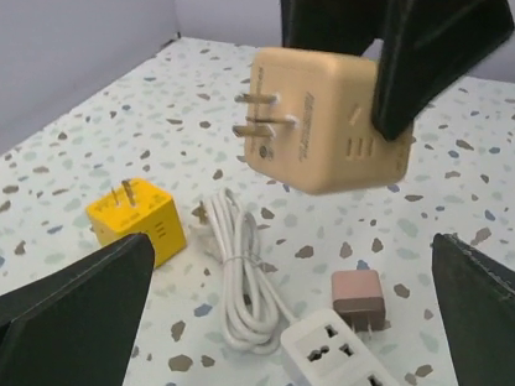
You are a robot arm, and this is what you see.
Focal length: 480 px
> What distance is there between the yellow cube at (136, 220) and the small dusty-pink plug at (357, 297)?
0.198m
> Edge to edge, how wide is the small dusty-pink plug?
0.041m
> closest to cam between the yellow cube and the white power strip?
The white power strip
